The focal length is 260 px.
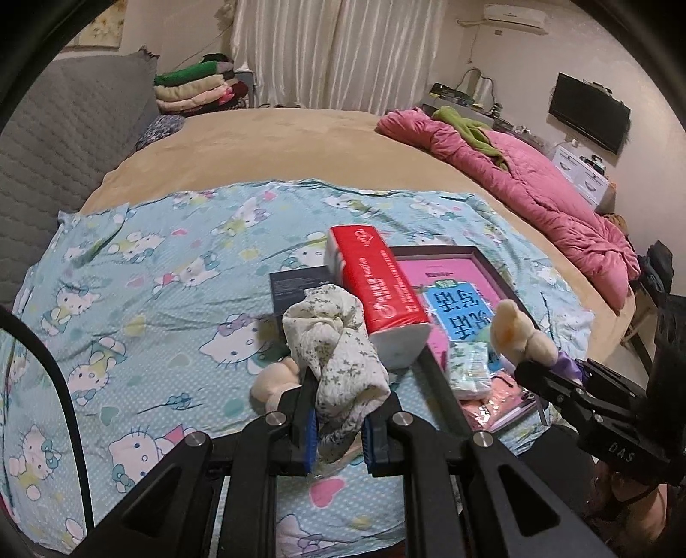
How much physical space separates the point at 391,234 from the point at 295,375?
0.354m

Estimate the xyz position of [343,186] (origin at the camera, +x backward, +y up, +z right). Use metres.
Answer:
(-0.599, 0.276, 0.007)

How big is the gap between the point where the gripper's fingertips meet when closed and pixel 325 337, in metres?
0.032

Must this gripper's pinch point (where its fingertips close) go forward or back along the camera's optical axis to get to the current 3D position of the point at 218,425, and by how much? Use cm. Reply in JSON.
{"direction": "forward", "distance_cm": 9.5}

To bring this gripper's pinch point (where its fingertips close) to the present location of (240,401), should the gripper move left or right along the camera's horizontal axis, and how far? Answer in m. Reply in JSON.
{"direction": "left", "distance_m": 0.105}

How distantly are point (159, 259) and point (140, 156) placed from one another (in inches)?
28.84

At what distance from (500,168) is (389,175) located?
580mm

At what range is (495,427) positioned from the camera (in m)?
0.241

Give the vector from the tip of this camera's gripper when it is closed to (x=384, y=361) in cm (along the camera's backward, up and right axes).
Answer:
(-14.4, -3.1, 4.8)

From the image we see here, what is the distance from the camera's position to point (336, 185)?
0.593m

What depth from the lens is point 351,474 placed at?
0.213 metres

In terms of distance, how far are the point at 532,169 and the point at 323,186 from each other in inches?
35.92

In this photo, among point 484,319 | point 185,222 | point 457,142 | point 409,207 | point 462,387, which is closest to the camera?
point 462,387

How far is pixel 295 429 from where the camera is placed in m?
0.077

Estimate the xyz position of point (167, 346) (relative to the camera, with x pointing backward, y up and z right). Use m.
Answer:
(-0.271, -0.057, -0.214)

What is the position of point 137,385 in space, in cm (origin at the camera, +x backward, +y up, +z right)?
(-22.4, -9.7, -23.3)

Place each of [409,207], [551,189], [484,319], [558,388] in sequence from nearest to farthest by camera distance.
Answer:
[558,388] < [484,319] < [409,207] < [551,189]

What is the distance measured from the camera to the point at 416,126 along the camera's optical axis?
926 mm

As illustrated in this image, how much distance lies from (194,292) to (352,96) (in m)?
2.939

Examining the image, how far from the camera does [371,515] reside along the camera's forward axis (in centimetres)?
18.9

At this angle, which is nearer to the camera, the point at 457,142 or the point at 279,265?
the point at 279,265

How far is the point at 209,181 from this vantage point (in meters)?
0.545

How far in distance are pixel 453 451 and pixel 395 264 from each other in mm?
253

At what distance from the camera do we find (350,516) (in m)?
0.185

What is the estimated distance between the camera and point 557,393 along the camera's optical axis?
11.0cm

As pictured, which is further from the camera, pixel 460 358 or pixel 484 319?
pixel 484 319

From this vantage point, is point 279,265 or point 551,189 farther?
point 551,189
